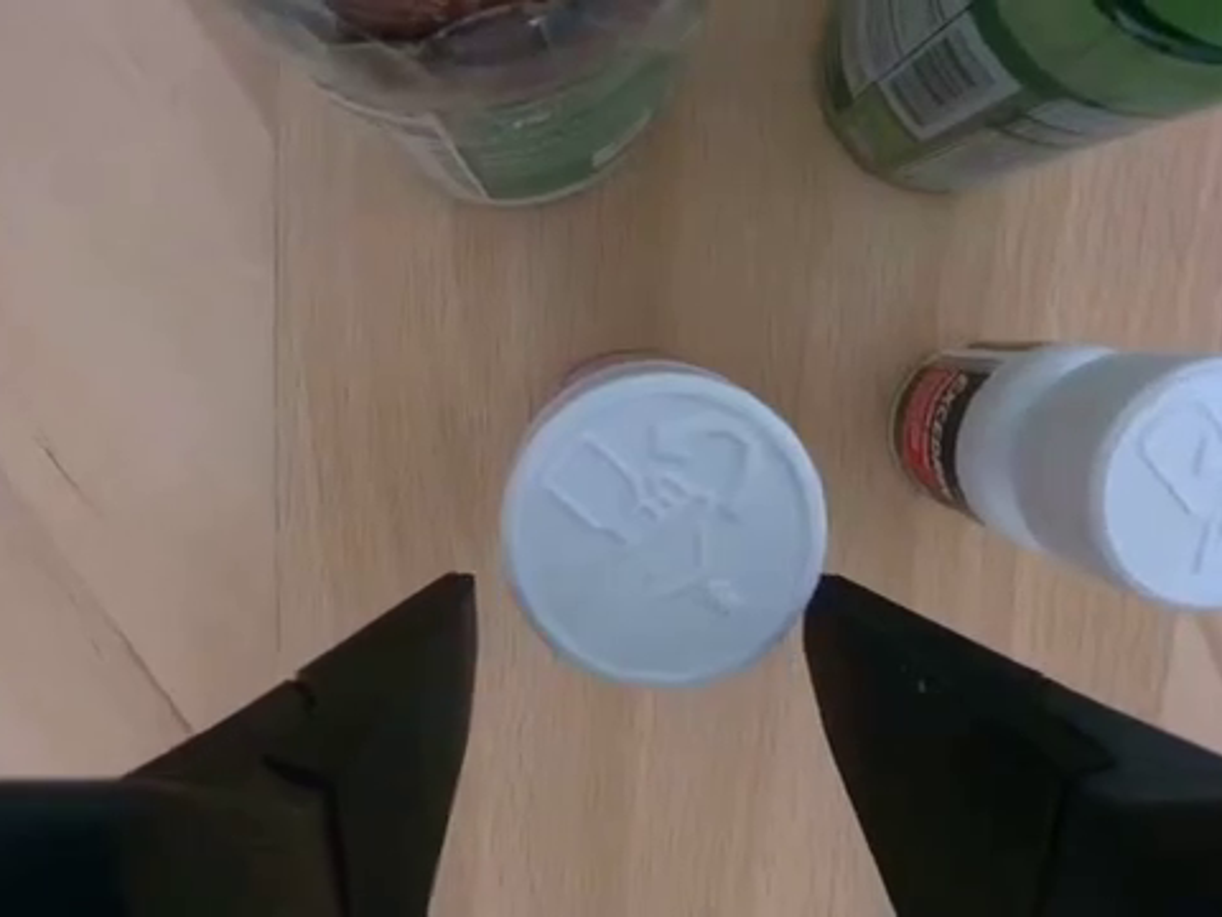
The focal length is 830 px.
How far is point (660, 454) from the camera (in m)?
0.094
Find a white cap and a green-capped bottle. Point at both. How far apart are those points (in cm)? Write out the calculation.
White cap: at (665, 505), depth ~ 9.5 cm
Green-capped bottle: at (971, 85), depth ~ 11.4 cm
Gap across the image ~ 7.3 cm
Depth gap = 11.4 - 9.5 = 1.9 cm
Total distance = sqrt(gap across the image**2 + depth gap**2) = sqrt(7.3**2 + 1.9**2) = 7.5 cm
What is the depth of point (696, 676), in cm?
9.8
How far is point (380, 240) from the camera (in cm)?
16.5
